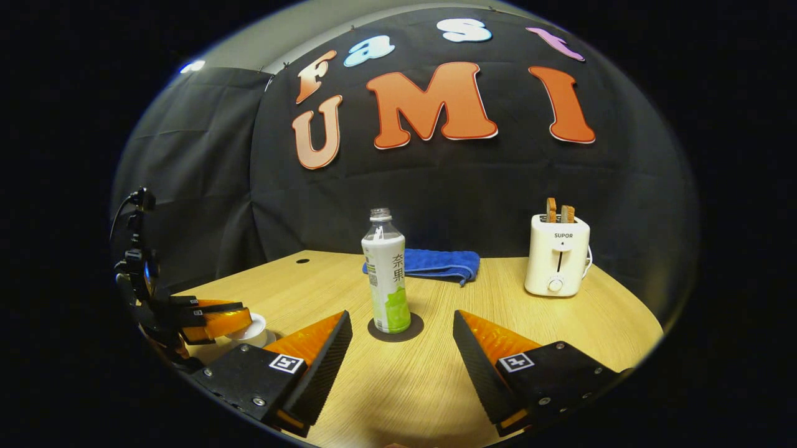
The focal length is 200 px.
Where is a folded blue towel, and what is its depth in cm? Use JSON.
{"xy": [439, 264], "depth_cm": 45.3}
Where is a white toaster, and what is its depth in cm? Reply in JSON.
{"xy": [557, 256], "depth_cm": 25.8}
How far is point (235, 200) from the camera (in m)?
0.689
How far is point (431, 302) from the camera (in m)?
0.351
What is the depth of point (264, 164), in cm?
73.3
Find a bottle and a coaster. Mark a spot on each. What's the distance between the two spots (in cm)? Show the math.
Bottle: at (385, 280), depth ≈ 24.1 cm
Coaster: at (398, 338), depth ≈ 25.2 cm
Difference across the image ≈ 10.9 cm
Depth difference = 25.2 - 24.1 = 1.1 cm
Straight-line distance = sqrt(difference across the image^2 + depth difference^2) = sqrt(10.9^2 + 1.1^2) = 11.0 cm
